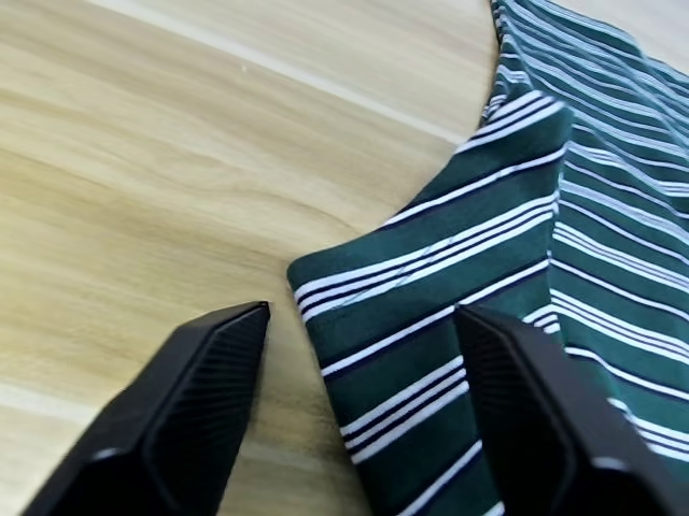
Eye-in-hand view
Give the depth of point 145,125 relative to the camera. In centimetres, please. 11.4 centimetres
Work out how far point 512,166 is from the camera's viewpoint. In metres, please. 0.148 metres
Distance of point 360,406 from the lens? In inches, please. 3.7 inches
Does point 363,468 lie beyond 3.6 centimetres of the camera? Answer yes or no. yes
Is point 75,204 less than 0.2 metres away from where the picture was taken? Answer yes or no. yes
